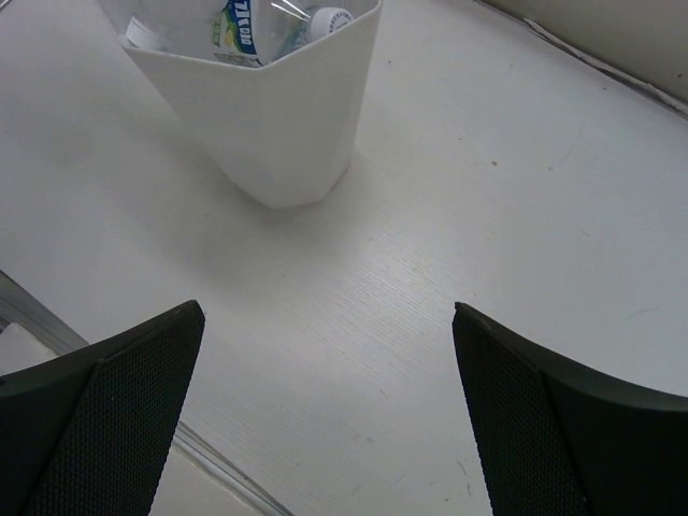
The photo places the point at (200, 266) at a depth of 50.9 centimetres.
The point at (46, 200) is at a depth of 53.0 centimetres.
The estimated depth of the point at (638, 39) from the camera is 56.6 centimetres.
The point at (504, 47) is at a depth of 60.3 centimetres.
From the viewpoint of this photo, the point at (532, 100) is 58.0 centimetres away.
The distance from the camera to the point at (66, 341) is 48.7 centimetres.
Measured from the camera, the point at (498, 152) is 55.6 centimetres away.
